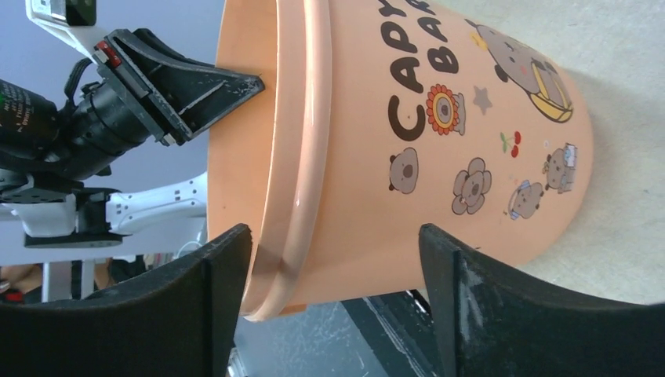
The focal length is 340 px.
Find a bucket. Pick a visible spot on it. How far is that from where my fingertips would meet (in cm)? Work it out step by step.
Where the fingertips would meet: at (335, 229), depth ≈ 15.0 cm
Bucket: at (414, 126), depth ≈ 15.3 cm
Forward = object depth - fingertip depth = 15.3 - 15.0 = 0.3 cm
Right of the fingertips ≈ 3.5 cm
Down from the fingertips ≈ -4.6 cm
Straight-line distance = √(forward² + right² + down²) = √(0.3² + 3.5² + (-4.6)²) = 5.8 cm
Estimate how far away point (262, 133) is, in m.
0.325
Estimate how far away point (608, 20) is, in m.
0.275
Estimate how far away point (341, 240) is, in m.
0.150
